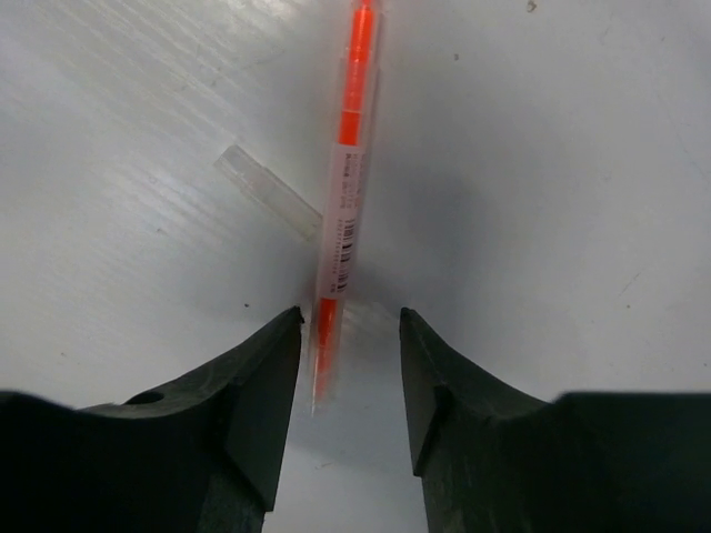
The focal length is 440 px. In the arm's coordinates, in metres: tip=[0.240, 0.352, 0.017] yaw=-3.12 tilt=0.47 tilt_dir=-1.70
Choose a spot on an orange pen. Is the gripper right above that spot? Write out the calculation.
Orange pen: pixel (347, 174)
Where the gripper would land: (347, 317)
Gap right in the image: about 0.001 m
Gap up in the image: about 0.051 m
Image right, in the arm's axes = (cos(yaw), sin(yaw)) = (cos(-3.12), sin(-3.12)) = (-1.000, -0.022)
Image up, in the arm's axes = (-sin(yaw), cos(yaw)) = (0.022, -1.000)
Move = gap right * image right + gap up * image up = 0.001 * (-1.000, -0.022) + 0.051 * (0.022, -1.000) = (0.000, -0.051) m
Target = tip + move = (0.240, 0.352) + (0.000, -0.051) = (0.240, 0.301) m
Length of the move = sqrt(0.000^2 + (-0.051)^2) = 0.051 m
Lined up (within 0.02 m)? 0.051 >= 0.02, so no
